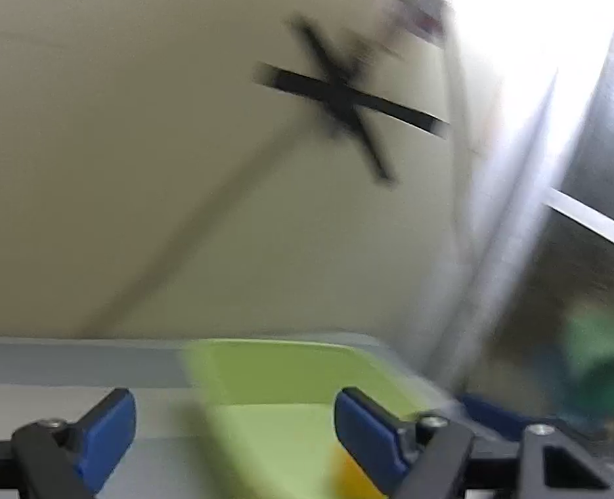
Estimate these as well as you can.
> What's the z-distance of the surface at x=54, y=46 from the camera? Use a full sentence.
The camera sees the surface at x=54, y=46 at a depth of 29.0 centimeters.
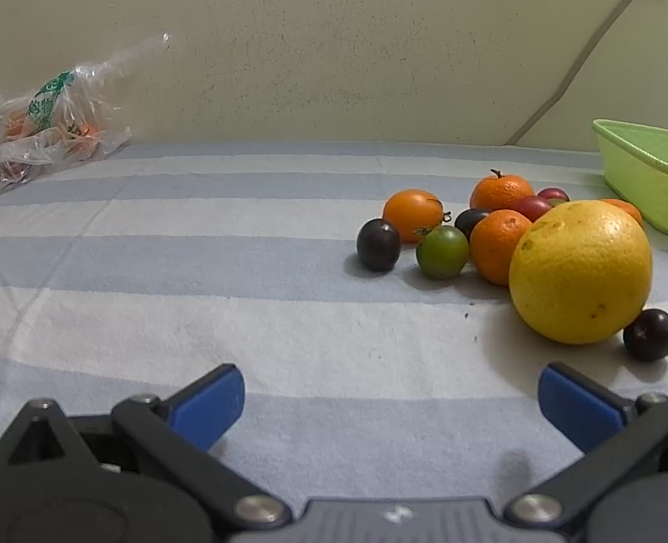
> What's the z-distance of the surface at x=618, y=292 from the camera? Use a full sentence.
The camera sees the surface at x=618, y=292 at a depth of 16.1 centimeters.
